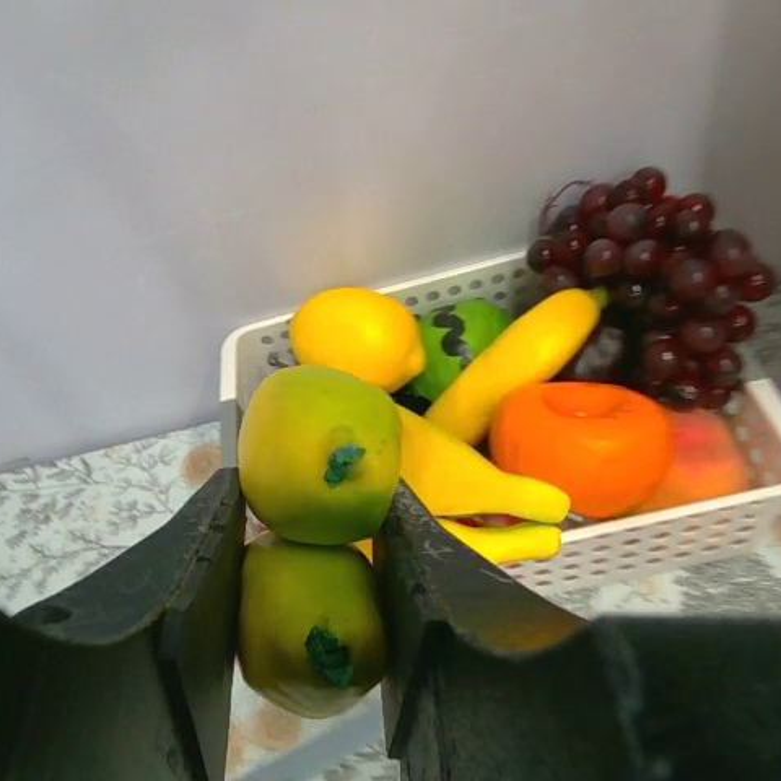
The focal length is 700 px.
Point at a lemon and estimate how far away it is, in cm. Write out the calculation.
Pixel: (355, 329)
Endpoints: (295, 312), (425, 355)
Size in pixels = sqrt((425 - 295)**2 + (355 - 312)**2) = 137 px
Real size ~ 8.4 cm
Distance = focal length * real size / size in pixels = 700 * 8.4 / 137 = 42.9 cm
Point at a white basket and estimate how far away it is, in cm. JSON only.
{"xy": [637, 545], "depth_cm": 35.4}
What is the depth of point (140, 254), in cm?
43.8
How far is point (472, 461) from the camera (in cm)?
22.9
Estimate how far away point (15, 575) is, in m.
0.512
